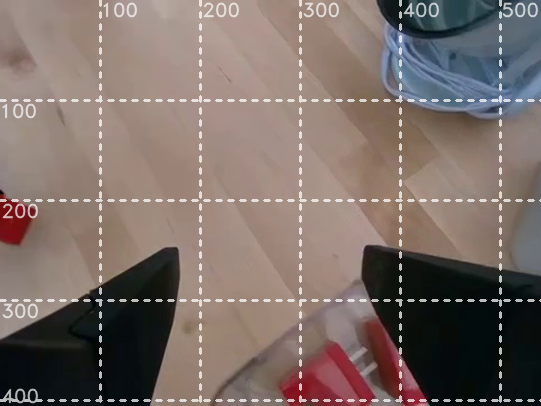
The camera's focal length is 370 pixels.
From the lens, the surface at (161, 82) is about 0.370 m away.
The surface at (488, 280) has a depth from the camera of 0.071 m.
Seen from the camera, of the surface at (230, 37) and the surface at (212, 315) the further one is the surface at (230, 37).
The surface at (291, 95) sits 0.369 m from the camera.
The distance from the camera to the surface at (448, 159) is 0.355 m.
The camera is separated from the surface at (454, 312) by 0.071 m.
